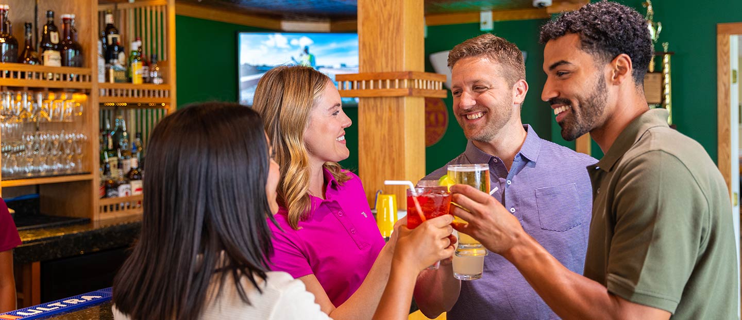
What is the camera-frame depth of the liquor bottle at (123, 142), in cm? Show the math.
Opposite edges: (120, 116), (126, 174)
Real span across the line of sight ≈ 38.1 cm
Span in the image = √((126 − 120)² + (174 − 116)²) = 58 px
Focal length ≈ 670 px
Depth = focal length × real span ÷ span in the image = 670 × 38.1 ÷ 58 = 440.1 cm
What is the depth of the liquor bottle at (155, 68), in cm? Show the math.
Opposite edges: (152, 54), (159, 84)
Real span across the line of sight ≈ 20.1 cm
Span in the image = √((159 − 152)² + (84 − 54)²) = 31 px
Depth = focal length × real span ÷ span in the image = 670 × 20.1 ÷ 31 = 434.4 cm
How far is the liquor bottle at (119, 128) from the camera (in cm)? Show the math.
Opposite edges: (118, 114), (120, 145)
Real span across the line of sight ≈ 20.3 cm
Span in the image = √((120 − 118)² + (145 − 114)²) = 31 px
Depth = focal length × real span ÷ span in the image = 670 × 20.3 ÷ 31 = 438.7 cm
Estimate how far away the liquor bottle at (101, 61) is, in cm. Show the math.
Opposite edges: (100, 40), (101, 83)
Real span across the line of sight ≈ 25.9 cm
Span in the image = √((101 − 100)² + (83 − 40)²) = 43 px
Depth = focal length × real span ÷ span in the image = 670 × 25.9 ÷ 43 = 403.6 cm
